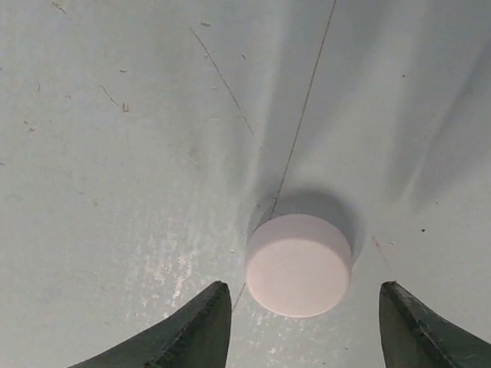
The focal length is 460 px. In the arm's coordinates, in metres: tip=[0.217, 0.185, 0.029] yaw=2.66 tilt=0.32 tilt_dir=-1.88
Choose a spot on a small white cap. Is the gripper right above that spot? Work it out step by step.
Small white cap: pixel (300, 251)
Where the gripper would land: (305, 274)
Error right in the picture ≈ -0.002 m
Error up in the picture ≈ 0.009 m
Picture right, in the arm's axes = (cos(yaw), sin(yaw)) = (cos(2.66), sin(2.66)) = (-0.886, 0.463)
Picture up, in the arm's axes = (-sin(yaw), cos(yaw)) = (-0.463, -0.886)
Move = error right * picture right + error up * picture up = -0.002 * (-0.886, 0.463) + 0.009 * (-0.463, -0.886) = (-0.002, -0.009) m
New position = tip + move = (0.217, 0.185) + (-0.002, -0.009) = (0.215, 0.176) m
Length of the move = sqrt((-0.002)^2 + (-0.009)^2) = 0.009 m
Lined up (within 0.02 m)? 0.009 < 0.02, so yes
